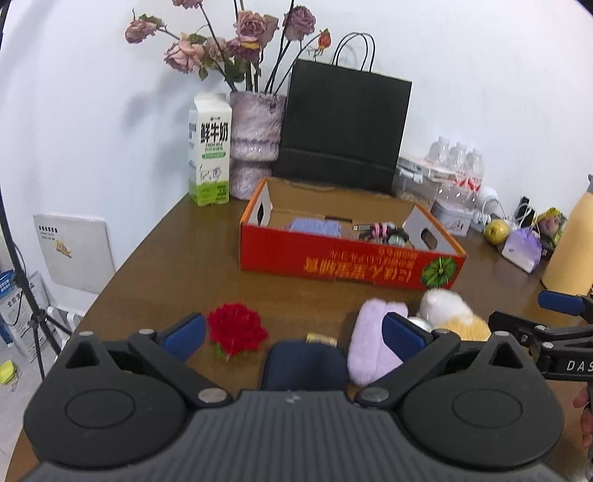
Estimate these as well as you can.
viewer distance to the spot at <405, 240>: 42.0 cm
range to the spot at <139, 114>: 60.1 cm
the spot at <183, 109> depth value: 60.5 cm
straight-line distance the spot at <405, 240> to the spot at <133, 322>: 40.1 cm
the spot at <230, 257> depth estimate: 40.3 cm
